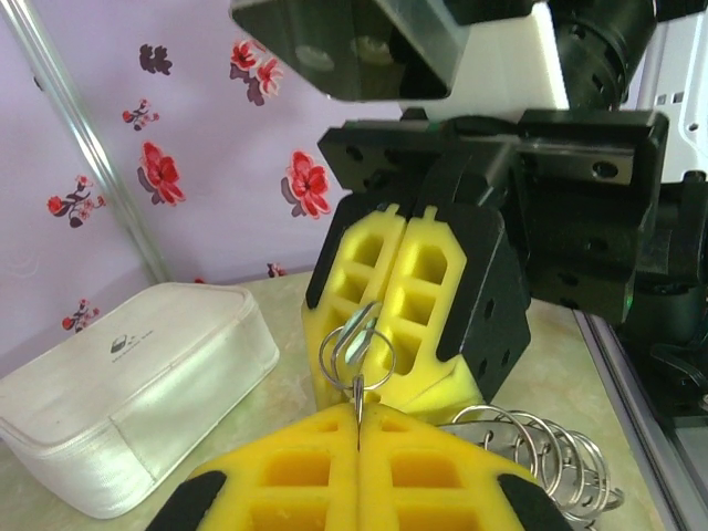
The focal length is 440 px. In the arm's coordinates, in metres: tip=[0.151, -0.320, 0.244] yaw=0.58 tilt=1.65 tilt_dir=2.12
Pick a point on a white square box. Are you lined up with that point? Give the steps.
White square box: pixel (122, 387)
Spot straight below the gripper: below the image
Gap right in the image ~ -0.274 m
Gap up in the image ~ 0.244 m
Image right, in the arm's axes = (cos(yaw), sin(yaw)) = (cos(0.58), sin(0.58)) = (0.836, 0.548)
Image up, in the arm's axes = (-sin(yaw), cos(yaw)) = (-0.548, 0.836)
Move = gap right * image right + gap up * image up = -0.274 * (0.836, 0.548) + 0.244 * (-0.548, 0.836) = (-0.363, 0.054) m
New position = tip + move = (0.151, -0.320) + (-0.363, 0.054) = (-0.212, -0.266) m
Length of the move = sqrt((-0.363)**2 + 0.054**2) = 0.367 m
Lined up (within 0.02 m)? 0.367 >= 0.02, so no
